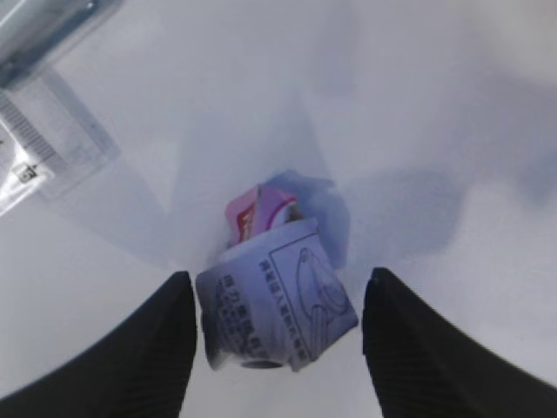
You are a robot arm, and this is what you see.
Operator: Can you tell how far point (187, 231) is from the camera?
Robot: 129 millimeters
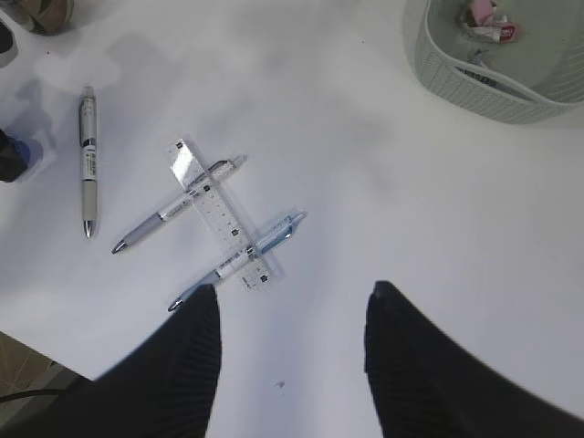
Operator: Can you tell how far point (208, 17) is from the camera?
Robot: 461 millimeters
